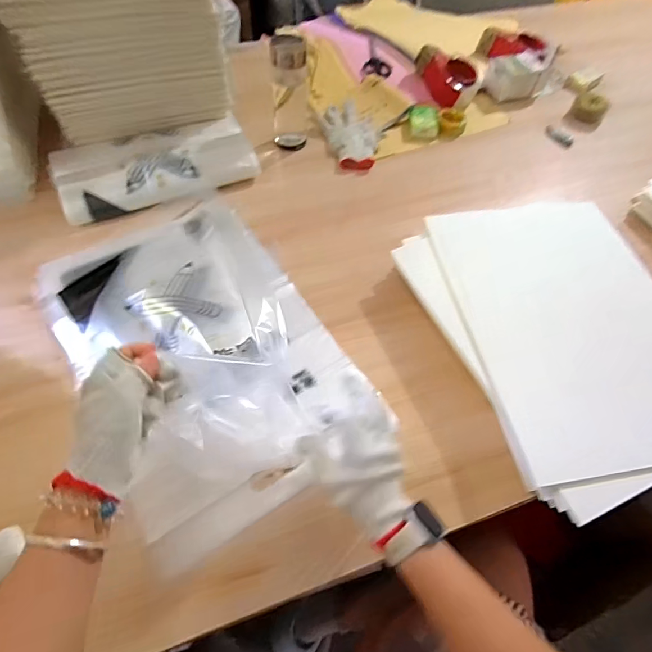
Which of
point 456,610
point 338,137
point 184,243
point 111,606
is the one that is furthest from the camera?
point 338,137

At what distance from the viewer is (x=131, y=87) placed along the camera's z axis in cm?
78.2

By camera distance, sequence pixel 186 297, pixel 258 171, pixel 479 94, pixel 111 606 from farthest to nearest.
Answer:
pixel 479 94
pixel 258 171
pixel 186 297
pixel 111 606

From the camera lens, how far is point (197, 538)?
487 mm

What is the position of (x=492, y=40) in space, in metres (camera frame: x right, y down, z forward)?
(0.430, -0.735, 1.095)

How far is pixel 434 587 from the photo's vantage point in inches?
14.27

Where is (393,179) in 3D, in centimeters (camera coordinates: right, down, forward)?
(13.7, -29.5, 85.6)

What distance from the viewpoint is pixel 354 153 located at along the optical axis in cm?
86.1

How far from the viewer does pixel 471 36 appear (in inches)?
46.98

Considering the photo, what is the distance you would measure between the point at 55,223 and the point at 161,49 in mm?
397

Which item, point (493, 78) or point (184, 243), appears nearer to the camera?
point (184, 243)

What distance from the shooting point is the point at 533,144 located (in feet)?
3.07

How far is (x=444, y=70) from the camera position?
0.97m

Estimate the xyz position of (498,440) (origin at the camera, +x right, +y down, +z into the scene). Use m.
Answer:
(0.219, 0.146, 0.541)

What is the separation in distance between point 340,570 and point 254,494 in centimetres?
13.1

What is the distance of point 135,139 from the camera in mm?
797

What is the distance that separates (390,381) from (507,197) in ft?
1.70

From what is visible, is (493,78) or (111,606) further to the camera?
(493,78)

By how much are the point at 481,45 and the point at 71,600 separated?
1.37 metres

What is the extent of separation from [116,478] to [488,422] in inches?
17.06

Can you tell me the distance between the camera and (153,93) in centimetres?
81.2

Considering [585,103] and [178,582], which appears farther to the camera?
[585,103]

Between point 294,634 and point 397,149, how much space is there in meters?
1.00
